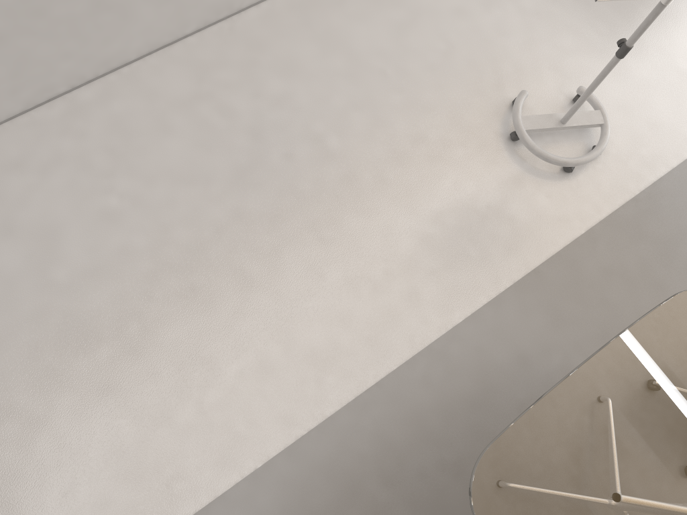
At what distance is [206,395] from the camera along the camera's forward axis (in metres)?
2.64

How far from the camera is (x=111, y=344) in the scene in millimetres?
2670

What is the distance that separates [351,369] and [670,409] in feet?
4.25

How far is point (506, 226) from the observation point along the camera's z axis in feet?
10.1

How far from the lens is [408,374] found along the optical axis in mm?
2769

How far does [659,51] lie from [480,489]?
297cm

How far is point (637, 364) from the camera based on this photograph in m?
2.15

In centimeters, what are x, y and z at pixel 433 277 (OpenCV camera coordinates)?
(45, 10, 295)

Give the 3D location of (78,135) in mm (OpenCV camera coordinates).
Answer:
(-1331, -614, 2985)

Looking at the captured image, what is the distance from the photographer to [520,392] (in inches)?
110

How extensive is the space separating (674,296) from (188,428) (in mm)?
2045

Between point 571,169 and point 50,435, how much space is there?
2832 mm

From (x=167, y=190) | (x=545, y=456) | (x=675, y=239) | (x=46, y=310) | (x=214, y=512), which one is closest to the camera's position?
(x=545, y=456)

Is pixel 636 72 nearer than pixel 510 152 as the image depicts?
No

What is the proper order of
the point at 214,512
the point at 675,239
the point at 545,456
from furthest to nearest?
1. the point at 675,239
2. the point at 214,512
3. the point at 545,456

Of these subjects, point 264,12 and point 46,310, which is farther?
point 264,12

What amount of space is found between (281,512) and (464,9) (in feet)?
9.57

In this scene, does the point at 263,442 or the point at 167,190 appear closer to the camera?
the point at 263,442

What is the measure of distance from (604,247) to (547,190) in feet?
1.38

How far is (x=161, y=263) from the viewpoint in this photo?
282 centimetres

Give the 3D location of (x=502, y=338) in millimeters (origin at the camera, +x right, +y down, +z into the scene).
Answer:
(771, 391, 2879)

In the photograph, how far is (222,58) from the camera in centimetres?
323

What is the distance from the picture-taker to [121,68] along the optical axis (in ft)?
10.3
